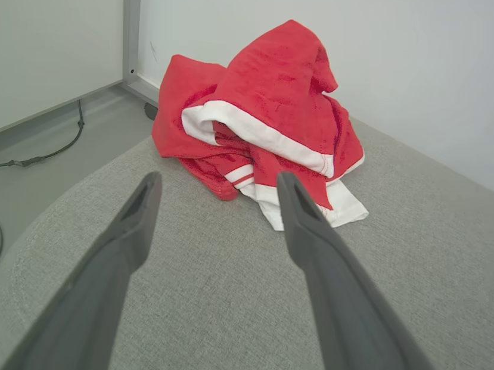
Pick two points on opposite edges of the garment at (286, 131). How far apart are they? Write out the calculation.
Actual size ≈ 19.3 cm
Opposite edges: (182, 163), (347, 113)
Size in pixels = √((347 − 182)² + (163 − 113)²) = 172 px
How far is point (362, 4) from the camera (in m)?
0.526
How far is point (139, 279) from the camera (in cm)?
22.3
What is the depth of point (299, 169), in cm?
28.9
